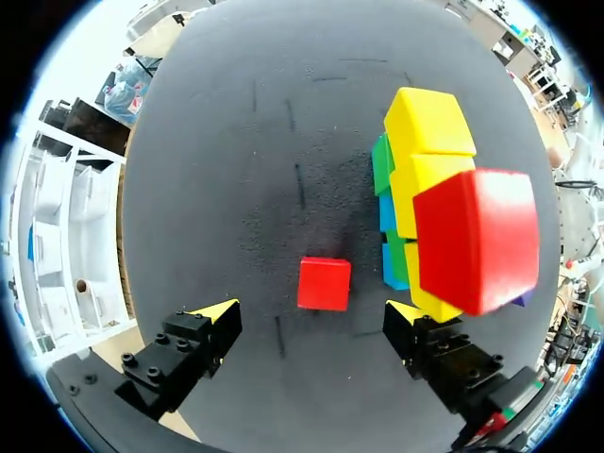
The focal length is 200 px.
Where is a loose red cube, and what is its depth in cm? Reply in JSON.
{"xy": [323, 284], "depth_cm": 11.8}
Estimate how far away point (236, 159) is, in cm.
15.3
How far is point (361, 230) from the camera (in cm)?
14.7
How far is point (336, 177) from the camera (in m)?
0.149
